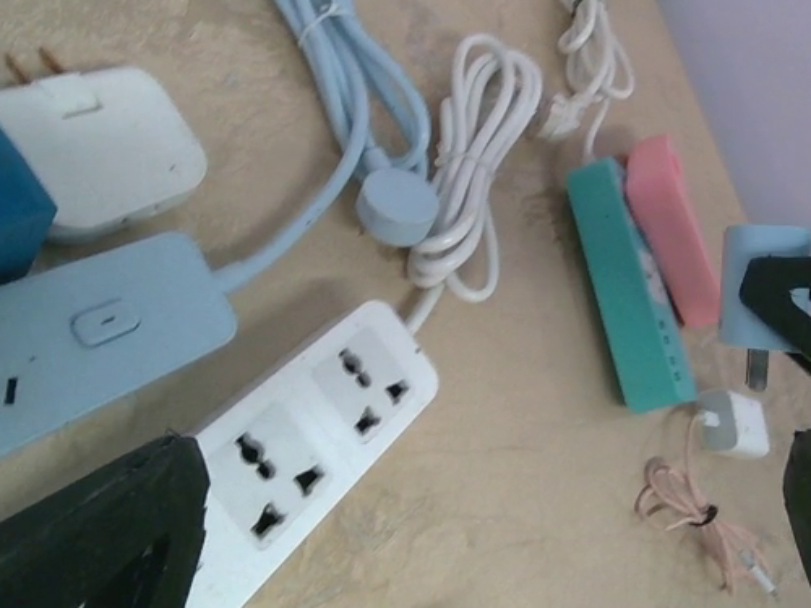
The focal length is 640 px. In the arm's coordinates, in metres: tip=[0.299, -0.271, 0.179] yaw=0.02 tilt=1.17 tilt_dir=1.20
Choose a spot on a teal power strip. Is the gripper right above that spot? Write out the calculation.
Teal power strip: pixel (643, 338)
Where the gripper would land: (149, 562)
Offset right in the picture: about 0.230 m
Offset up in the picture: about 0.132 m
Picture right, in the arm's axes = (cos(yaw), sin(yaw)) = (cos(0.02), sin(0.02)) = (1.000, 0.020)
Picture up, in the arm's axes = (-sin(yaw), cos(yaw)) = (-0.020, 1.000)
Move = offset right * picture right + offset up * picture up = 0.230 * (1.000, 0.020) + 0.132 * (-0.020, 1.000) = (0.227, 0.137) m
Goal = tip + move = (0.299, -0.271) + (0.227, 0.137) = (0.526, -0.134) m
Distance to move = sqrt(0.227^2 + 0.137^2) = 0.265 m
Lined up (within 0.02 m)? 0.265 >= 0.02, so no
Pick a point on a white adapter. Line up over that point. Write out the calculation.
White adapter: pixel (114, 151)
Where the gripper would land: (149, 562)
Offset right in the picture: about -0.053 m
Offset up in the picture: about 0.127 m
Picture right, in the arm's axes = (cos(yaw), sin(yaw)) = (cos(0.02), sin(0.02)) = (1.000, 0.020)
Picture up, in the arm's axes = (-sin(yaw), cos(yaw)) = (-0.020, 1.000)
Move = offset right * picture right + offset up * picture up = -0.053 * (1.000, 0.020) + 0.127 * (-0.020, 1.000) = (-0.056, 0.126) m
Goal = tip + move = (0.299, -0.271) + (-0.056, 0.126) = (0.243, -0.145) m
Distance to move = sqrt((-0.056)^2 + 0.126^2) = 0.138 m
Lined up already (within 0.02 m)? 0.138 >= 0.02, so no
